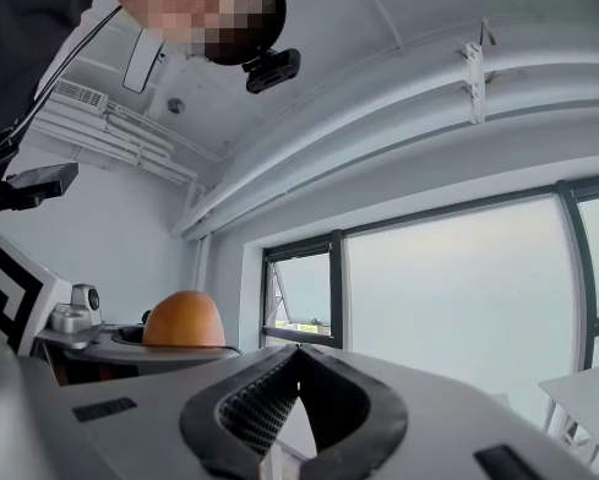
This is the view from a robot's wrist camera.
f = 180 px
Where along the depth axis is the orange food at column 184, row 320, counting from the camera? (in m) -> About 0.112 metres from the camera.
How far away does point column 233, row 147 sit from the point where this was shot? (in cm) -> 236.4 centimetres, roughly.
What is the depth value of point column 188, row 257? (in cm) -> Close to 229.1 centimetres.
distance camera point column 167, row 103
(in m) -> 1.363 metres from the camera.
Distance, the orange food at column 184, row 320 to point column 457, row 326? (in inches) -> Somewhere around 52.8 inches.
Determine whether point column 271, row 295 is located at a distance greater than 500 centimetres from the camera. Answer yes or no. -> No.
